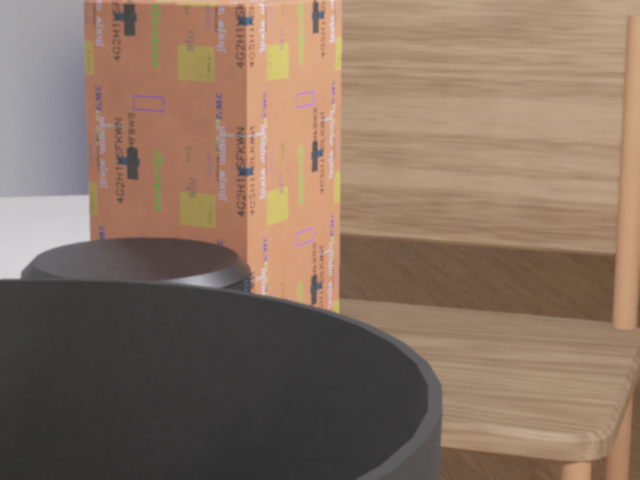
Seen from the camera, point (385,78) lies at a depth of 1.67 meters.
The distance from the camera to point (389,295) is 3.66 meters.
distance from point (589,10) to point (27,238) is roughly 0.80 meters
Point (457,313) and point (389,295) are 1.98 meters apart.
Comparing point (589,10) with point (55,337), the object at greater depth is point (589,10).
The photo places point (356,167) at a depth of 1.70 meters.
From the look of it, point (457,313) is 1.69 meters from the camera.
Seen from the camera, point (27,238) lies at a depth of 1.02 meters.
